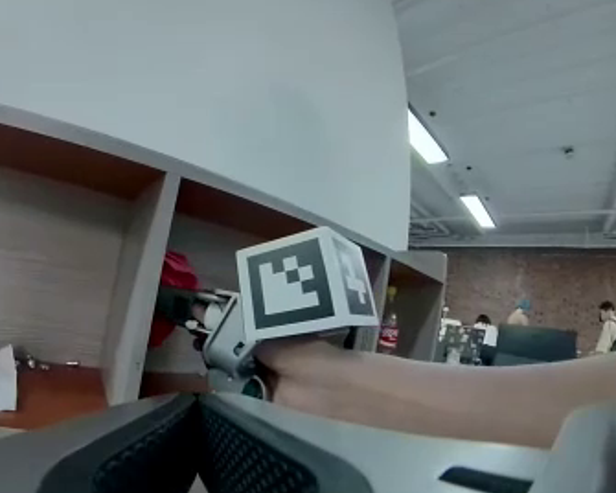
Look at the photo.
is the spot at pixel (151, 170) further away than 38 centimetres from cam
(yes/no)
No.
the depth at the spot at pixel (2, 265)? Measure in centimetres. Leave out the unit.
16.2
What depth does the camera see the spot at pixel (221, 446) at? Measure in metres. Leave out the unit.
0.080
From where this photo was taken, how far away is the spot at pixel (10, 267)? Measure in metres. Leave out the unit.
0.168
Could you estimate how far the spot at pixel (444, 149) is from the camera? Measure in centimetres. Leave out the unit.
241.4
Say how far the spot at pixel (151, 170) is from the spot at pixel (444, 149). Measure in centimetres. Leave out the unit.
270.1
